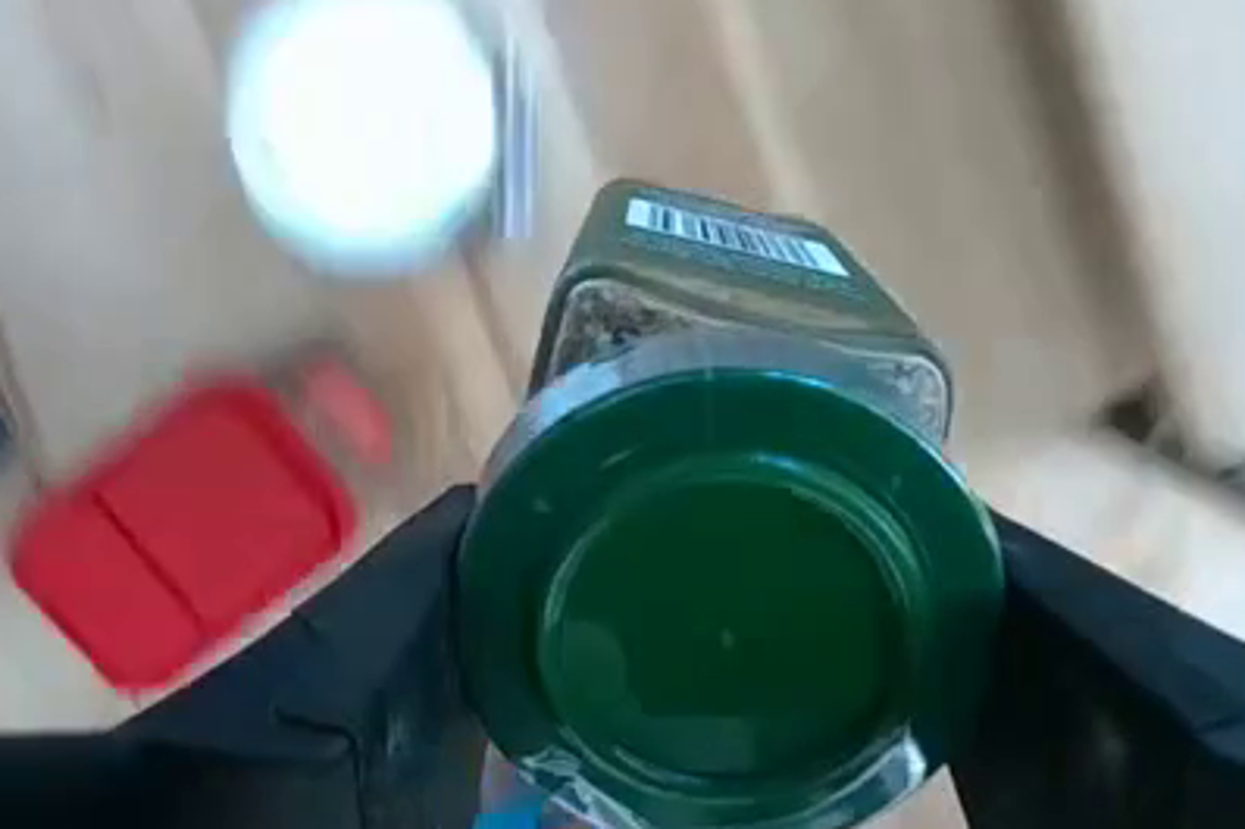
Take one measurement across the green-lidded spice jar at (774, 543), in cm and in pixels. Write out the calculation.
Real size ~ 4.3 cm
Opposite edges: (485, 475), (1003, 597)
Apparent size = sqrt((1003 - 485)**2 + (597 - 475)**2) = 532 px
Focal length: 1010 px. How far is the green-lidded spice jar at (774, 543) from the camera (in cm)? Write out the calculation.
Depth = focal length * real size / apparent size = 1010 * 4.3 / 532 = 8.2 cm
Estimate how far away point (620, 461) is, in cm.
8.0
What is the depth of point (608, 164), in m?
0.276
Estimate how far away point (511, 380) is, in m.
0.283
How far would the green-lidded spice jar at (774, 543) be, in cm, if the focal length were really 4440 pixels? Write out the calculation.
Depth = focal length * real size / apparent size = 4440 * 4.3 / 532 = 35.9 cm
